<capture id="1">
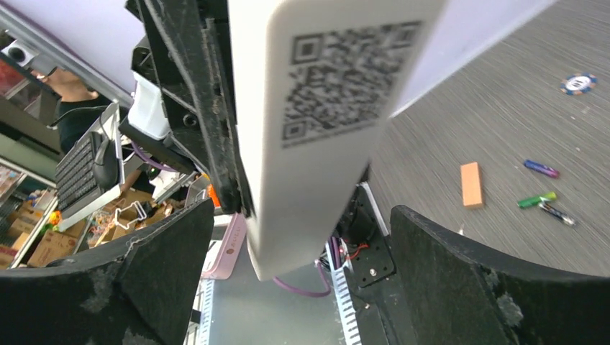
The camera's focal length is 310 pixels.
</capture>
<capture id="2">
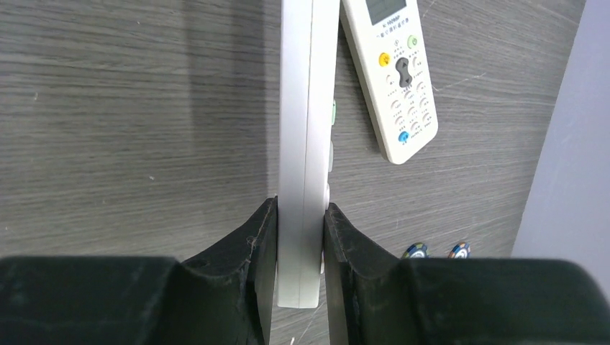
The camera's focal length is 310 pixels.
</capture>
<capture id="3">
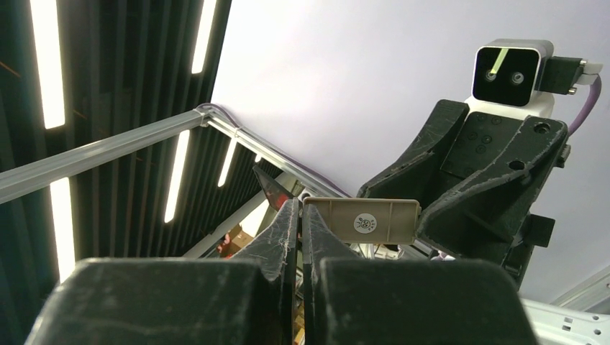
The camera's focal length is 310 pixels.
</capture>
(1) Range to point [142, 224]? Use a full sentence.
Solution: The camera is separated from point [142, 224] by 116.9 in.
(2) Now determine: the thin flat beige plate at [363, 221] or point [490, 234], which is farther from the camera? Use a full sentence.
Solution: Of the thin flat beige plate at [363, 221] and point [490, 234], the more distant from the viewpoint is point [490, 234].
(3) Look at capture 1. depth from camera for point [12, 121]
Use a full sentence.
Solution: The estimated depth of point [12, 121] from the camera is 127.4 in.
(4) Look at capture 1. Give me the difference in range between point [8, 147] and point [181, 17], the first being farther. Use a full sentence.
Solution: Compared with point [181, 17], point [8, 147] is farther from the lens by 124.3 in.
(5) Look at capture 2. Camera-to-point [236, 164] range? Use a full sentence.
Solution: Relative to the camera, point [236, 164] sits at a depth of 6.8 in.
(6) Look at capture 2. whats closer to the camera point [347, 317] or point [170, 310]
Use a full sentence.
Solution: Weighing point [347, 317] against point [170, 310] for camera distance, the nearer is point [170, 310].
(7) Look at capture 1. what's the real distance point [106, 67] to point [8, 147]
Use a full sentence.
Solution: Point [106, 67] and point [8, 147] sit about 150.3 in from each other.
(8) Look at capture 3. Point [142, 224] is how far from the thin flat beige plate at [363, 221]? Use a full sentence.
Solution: The actual distance between the thin flat beige plate at [363, 221] and point [142, 224] is close to 129.0 in.
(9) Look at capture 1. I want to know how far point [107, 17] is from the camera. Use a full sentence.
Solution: Relative to the camera, point [107, 17] sits at a depth of 22.1 in.
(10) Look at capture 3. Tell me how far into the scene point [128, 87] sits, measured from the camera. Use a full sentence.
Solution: Point [128, 87] is at a depth of 78.8 in.
